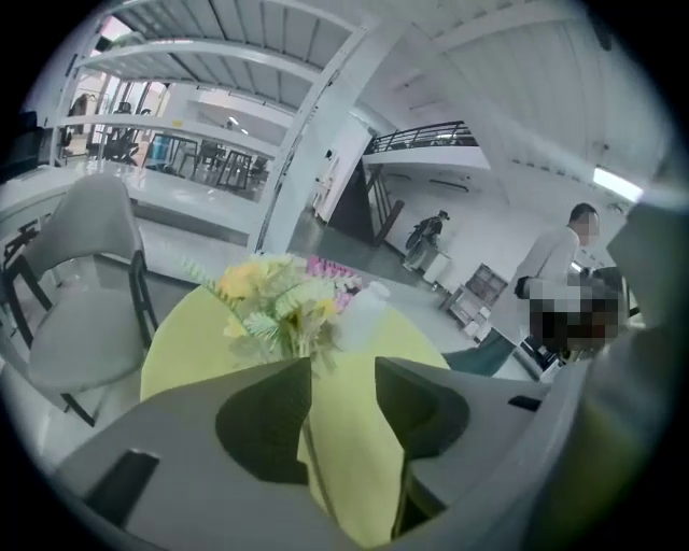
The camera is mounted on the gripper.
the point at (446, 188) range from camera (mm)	3728
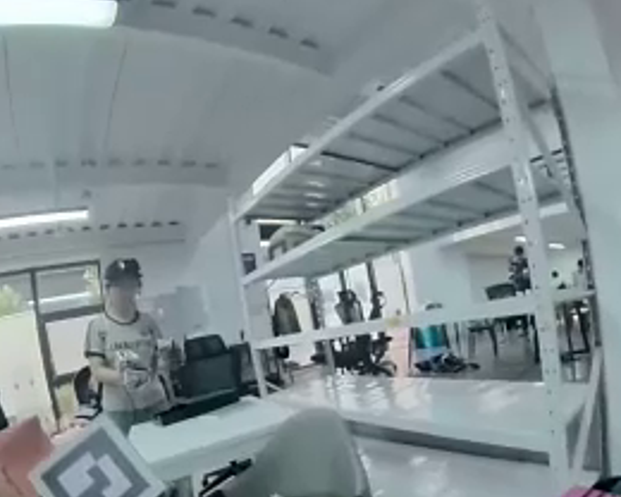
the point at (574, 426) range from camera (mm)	878
